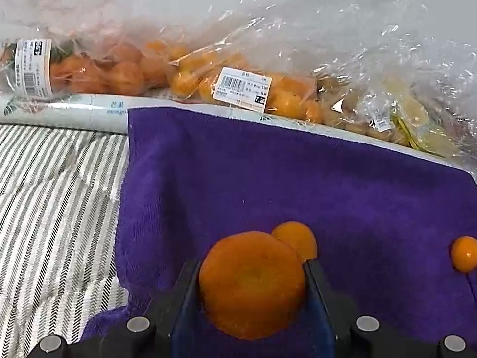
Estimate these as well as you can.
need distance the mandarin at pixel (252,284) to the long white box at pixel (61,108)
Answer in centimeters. 23.2
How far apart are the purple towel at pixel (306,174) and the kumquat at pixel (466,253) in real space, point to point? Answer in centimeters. 16.3
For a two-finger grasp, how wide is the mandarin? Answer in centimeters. 3.7
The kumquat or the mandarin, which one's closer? mandarin
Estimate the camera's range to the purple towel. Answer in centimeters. 25.0
